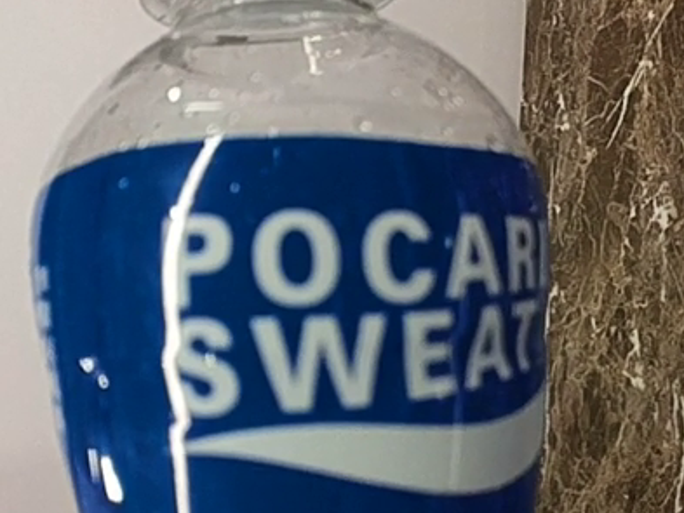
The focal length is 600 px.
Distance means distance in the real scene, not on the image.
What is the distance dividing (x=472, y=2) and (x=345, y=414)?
0.684 m

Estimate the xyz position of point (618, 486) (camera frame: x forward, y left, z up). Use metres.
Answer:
(0.368, -0.196, -0.160)

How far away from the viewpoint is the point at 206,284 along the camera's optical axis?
4.7cm

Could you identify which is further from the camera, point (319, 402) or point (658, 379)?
point (658, 379)

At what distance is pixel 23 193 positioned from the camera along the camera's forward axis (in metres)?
0.554

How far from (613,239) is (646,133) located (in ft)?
0.280

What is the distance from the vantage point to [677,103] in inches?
14.20

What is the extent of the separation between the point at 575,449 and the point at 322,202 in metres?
0.452

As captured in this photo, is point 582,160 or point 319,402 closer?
point 319,402

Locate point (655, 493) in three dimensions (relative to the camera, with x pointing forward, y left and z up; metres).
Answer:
(0.330, -0.204, -0.151)

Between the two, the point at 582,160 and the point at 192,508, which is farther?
the point at 582,160

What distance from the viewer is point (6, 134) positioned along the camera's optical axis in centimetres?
55.0

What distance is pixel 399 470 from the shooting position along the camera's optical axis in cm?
4.9

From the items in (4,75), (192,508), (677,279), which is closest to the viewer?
(192,508)

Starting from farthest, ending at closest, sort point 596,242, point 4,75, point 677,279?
point 4,75 → point 596,242 → point 677,279

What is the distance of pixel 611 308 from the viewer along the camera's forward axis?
0.416m

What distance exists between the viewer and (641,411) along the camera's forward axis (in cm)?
36.1

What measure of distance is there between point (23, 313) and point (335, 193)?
60.4cm

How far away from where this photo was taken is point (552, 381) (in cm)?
48.3

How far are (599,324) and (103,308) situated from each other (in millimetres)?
440

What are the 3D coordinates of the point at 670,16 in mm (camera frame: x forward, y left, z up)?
(370, -240, 179)

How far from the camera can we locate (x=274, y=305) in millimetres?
47

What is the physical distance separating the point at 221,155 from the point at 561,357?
47.7 centimetres
